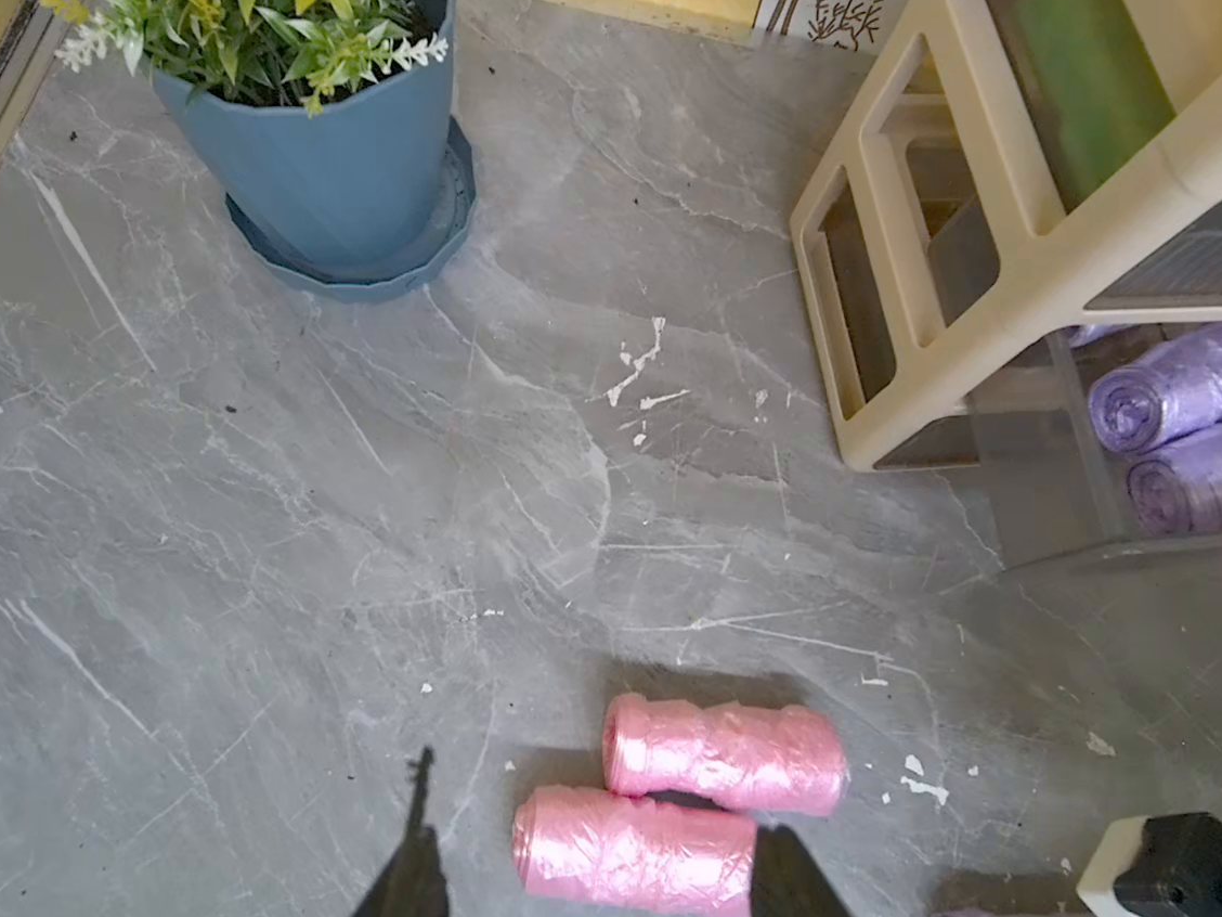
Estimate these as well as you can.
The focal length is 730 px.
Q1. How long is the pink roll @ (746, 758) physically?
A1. Roughly 104 mm

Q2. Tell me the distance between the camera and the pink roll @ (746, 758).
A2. Roughly 308 mm

